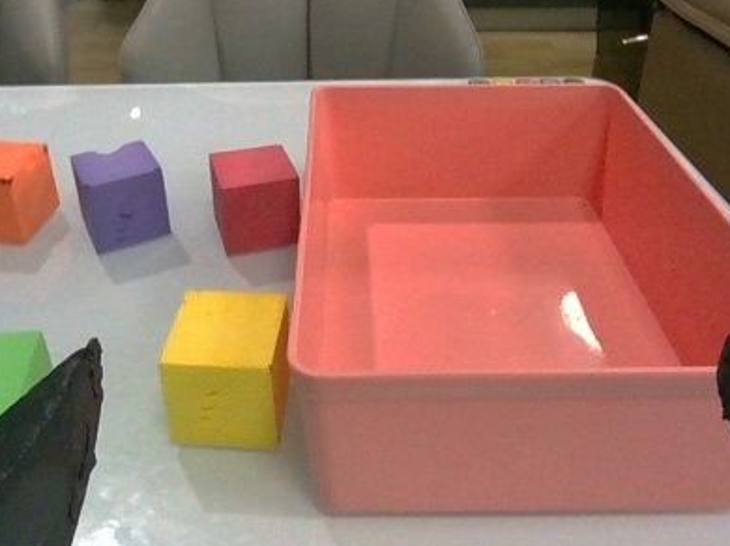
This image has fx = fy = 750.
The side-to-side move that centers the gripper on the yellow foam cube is 2.2 in to the left.
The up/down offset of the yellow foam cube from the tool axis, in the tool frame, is 7.8 in down.
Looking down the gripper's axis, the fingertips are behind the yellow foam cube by 8.2 in.
